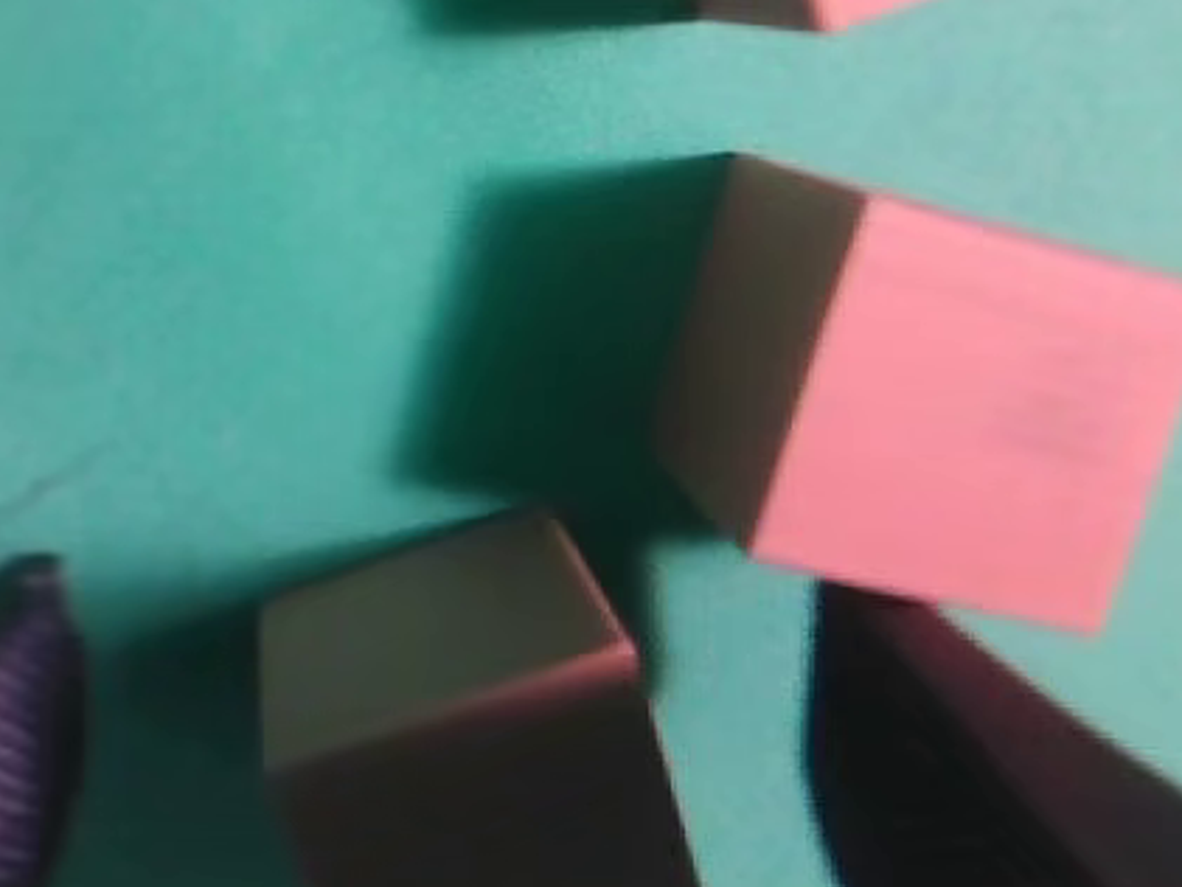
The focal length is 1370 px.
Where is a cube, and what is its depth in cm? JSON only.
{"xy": [922, 405], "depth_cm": 10.6}
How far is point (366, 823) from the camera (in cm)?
10.6
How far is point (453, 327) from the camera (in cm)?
13.0
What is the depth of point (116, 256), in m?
0.125
